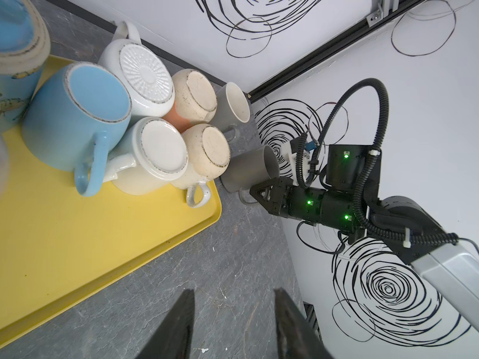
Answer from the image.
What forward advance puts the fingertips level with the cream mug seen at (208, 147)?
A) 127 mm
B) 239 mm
B
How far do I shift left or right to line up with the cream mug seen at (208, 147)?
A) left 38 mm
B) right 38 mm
A
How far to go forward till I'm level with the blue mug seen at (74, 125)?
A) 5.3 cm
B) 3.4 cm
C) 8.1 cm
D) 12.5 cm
D
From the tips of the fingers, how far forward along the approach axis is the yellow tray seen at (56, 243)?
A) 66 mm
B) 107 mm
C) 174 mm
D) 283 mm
B
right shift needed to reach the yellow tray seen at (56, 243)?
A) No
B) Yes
A
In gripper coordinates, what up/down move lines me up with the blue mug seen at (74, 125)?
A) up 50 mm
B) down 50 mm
A
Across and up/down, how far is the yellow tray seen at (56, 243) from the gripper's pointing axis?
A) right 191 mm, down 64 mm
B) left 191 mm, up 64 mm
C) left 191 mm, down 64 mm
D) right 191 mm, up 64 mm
C
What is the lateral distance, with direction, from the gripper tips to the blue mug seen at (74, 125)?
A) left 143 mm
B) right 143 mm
A
